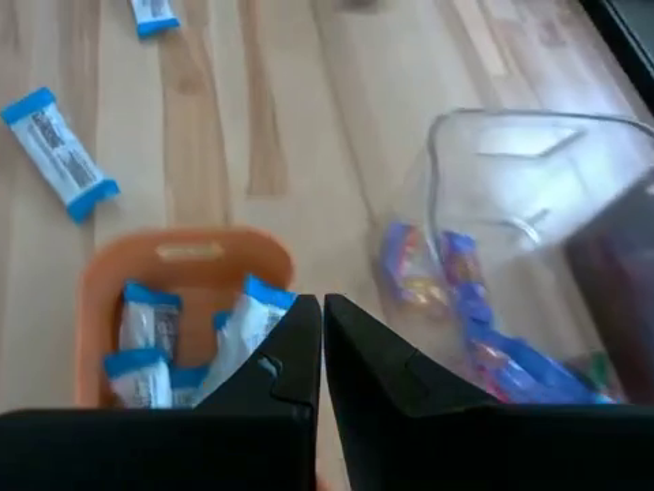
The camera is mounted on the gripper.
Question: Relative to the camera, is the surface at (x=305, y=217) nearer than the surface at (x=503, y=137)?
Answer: Yes.

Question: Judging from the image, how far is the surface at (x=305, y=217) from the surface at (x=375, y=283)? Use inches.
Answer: 2.6

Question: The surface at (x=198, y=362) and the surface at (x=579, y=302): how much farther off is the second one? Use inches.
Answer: 4.2

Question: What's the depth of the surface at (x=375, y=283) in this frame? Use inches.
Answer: 11.9

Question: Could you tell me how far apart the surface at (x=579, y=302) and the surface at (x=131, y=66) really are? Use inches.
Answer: 15.0

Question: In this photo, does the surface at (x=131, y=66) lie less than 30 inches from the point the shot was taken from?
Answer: Yes.

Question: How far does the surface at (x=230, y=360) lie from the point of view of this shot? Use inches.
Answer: 8.5

